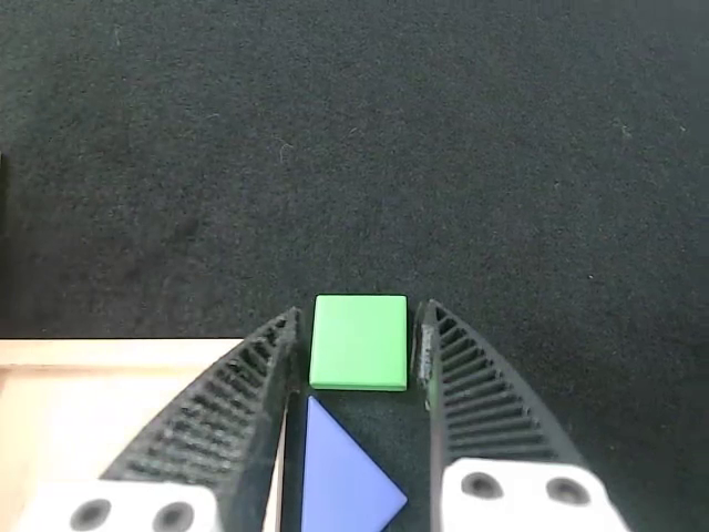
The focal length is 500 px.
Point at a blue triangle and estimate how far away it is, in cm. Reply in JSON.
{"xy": [343, 476], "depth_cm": 17.1}
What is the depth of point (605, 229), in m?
0.217
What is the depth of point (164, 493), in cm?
7.5
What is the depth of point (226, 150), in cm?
24.4
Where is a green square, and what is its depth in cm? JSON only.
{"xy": [358, 341], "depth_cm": 18.6}
